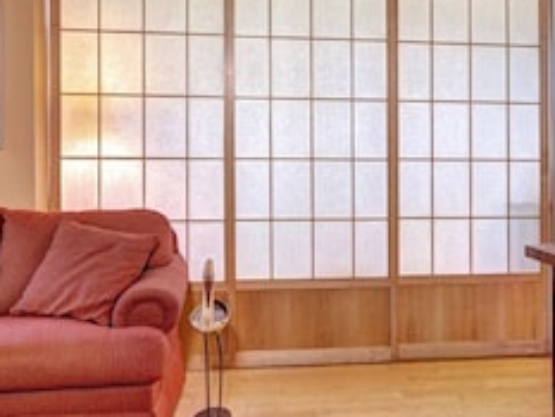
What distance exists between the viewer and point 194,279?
383 cm

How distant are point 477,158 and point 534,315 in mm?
926

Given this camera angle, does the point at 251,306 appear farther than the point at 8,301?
Yes

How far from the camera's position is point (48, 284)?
9.83ft

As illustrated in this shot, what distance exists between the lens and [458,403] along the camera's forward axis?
10.7 feet

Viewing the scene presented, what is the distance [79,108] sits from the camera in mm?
3726

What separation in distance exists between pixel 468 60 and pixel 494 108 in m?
0.31

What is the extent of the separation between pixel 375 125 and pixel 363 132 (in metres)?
0.08

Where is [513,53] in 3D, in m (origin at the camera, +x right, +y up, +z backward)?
(1.36, 0.89, -3.80)

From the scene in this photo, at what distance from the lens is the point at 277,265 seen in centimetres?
387

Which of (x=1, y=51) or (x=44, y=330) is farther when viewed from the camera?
(x=1, y=51)

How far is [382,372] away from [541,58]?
1941mm

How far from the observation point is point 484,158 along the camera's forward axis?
3.87 meters

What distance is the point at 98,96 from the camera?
3.73 meters

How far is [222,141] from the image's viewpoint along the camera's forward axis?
378cm

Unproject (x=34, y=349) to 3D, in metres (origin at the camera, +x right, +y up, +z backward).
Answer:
(-0.82, -0.47, -2.67)

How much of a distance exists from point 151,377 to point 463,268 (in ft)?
6.37

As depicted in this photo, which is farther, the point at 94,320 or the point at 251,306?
the point at 251,306

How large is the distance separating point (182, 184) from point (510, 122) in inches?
73.2

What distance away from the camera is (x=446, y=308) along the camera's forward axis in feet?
12.7

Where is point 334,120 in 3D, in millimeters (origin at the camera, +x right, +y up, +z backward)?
(326, 492, -3797)
